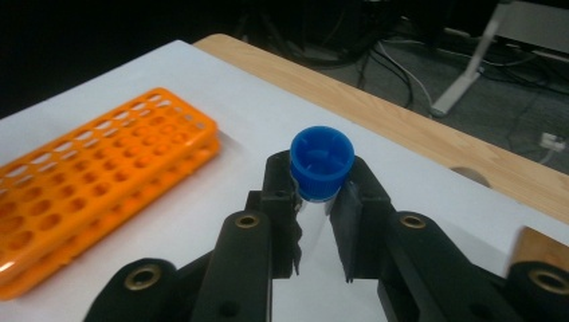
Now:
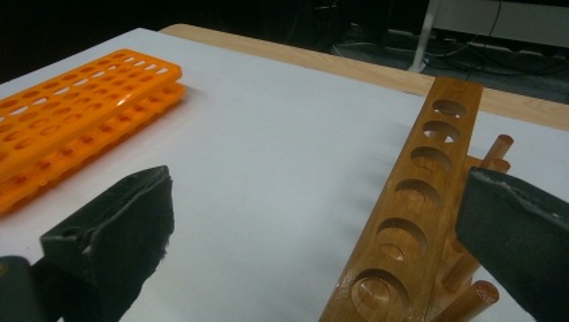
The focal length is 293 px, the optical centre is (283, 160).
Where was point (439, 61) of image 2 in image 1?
[496, 70]
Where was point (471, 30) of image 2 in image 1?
[542, 42]
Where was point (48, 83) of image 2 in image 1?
[79, 131]
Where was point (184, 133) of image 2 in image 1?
[214, 202]
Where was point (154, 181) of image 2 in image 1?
on the gripper
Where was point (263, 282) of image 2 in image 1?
out of view
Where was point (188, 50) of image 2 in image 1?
[227, 79]
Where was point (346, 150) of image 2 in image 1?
hidden
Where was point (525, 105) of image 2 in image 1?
out of view
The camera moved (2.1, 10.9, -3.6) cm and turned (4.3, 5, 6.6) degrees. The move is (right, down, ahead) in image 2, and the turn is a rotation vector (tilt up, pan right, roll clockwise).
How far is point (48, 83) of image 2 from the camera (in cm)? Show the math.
In image 1: (79, 131)
Lens distortion: small
Corrected for the turn = (79, 131) rotated by (-4.3, -5, -6.6) degrees = (38, 179)
Disparity in y = 179 - 83 = 96 px
Pixels from centre = 179 - 160 = 19 px
Depth = (focal length × move down - pixels from centre × move ahead) / disparity = (293 × 10.9 - 19 × (-3.6)) / 96 = (3193.7 - (-68.4)) / 96 = 3262.1 / 96 = 34.0 cm
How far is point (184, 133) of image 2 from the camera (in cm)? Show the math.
In image 1: (214, 202)
Lens distortion: small
Corrected for the turn = (214, 202) rotated by (-4.3, -5, -6.6) degrees = (192, 236)
Disparity in y = 236 - 133 = 103 px
Pixels from centre = 236 - 160 = 76 px
Depth = (focal length × move down - pixels from centre × move ahead) / disparity = (293 × 10.9 - 76 × (-3.6)) / 103 = (3193.7 - (-273.6)) / 103 = 3467.3 / 103 = 33.7 cm
